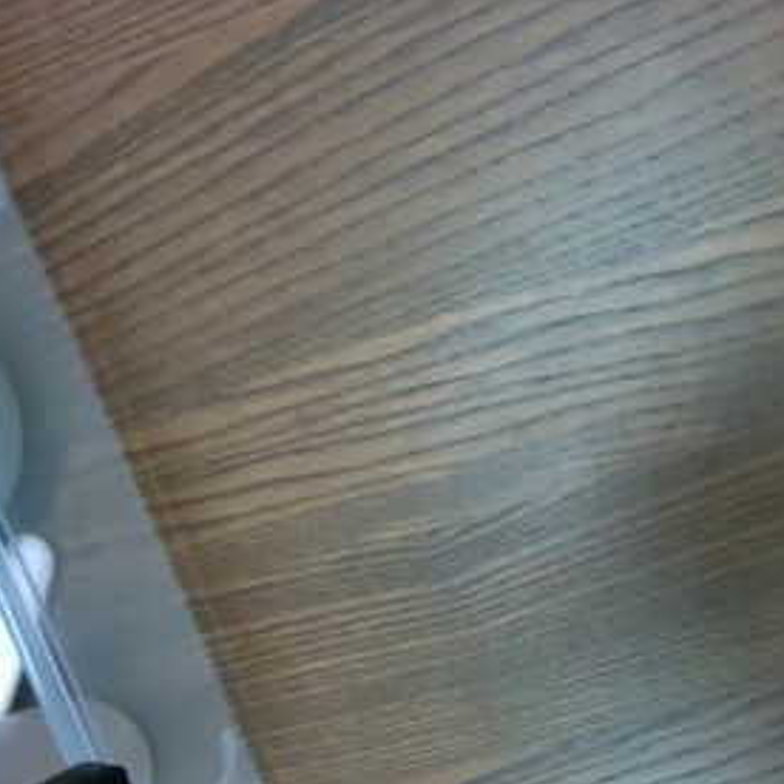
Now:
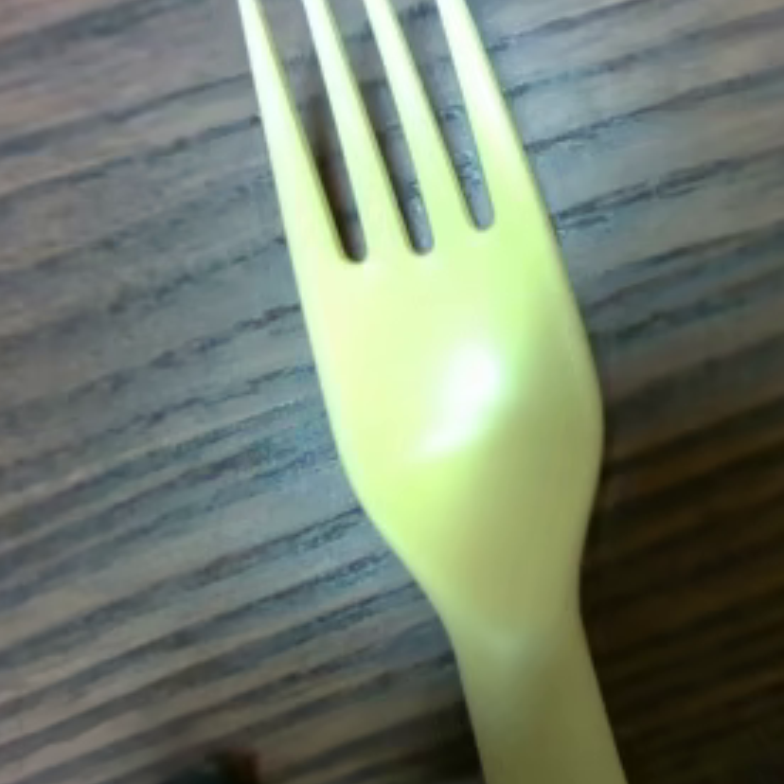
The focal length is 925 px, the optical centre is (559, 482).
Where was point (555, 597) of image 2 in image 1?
out of view
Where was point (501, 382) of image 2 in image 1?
out of view
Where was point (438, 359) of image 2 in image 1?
out of view
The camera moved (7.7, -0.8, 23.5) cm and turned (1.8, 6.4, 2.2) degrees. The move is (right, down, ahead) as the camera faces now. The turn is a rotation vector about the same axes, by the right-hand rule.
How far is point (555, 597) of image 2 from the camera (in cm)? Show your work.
Same point in image 1: out of view, so can't triangulate
Depth ≈ 8.6 cm
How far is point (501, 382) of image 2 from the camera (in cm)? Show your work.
Same point in image 1: out of view, so can't triangulate
Depth ≈ 8.4 cm
